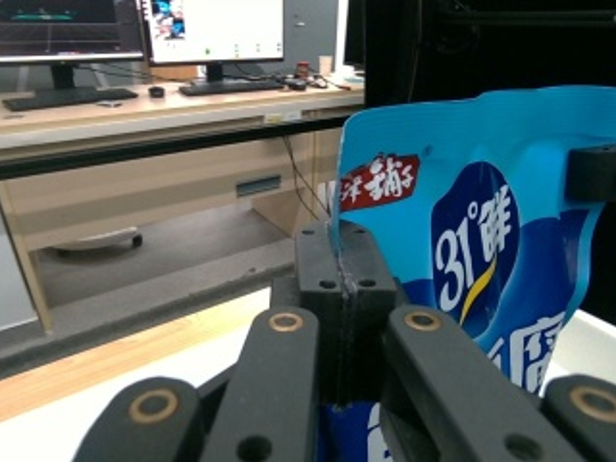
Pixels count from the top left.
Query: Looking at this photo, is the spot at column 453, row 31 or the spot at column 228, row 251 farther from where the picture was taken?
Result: the spot at column 228, row 251
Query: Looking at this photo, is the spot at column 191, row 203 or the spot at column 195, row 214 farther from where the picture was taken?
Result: the spot at column 195, row 214
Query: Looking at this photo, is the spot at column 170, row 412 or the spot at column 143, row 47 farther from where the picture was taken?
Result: the spot at column 143, row 47
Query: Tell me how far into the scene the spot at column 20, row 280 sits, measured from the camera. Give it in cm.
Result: 133 centimeters
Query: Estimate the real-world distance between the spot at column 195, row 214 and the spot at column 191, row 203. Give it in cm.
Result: 75 centimeters
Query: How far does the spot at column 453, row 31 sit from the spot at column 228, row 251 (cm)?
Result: 130 centimeters
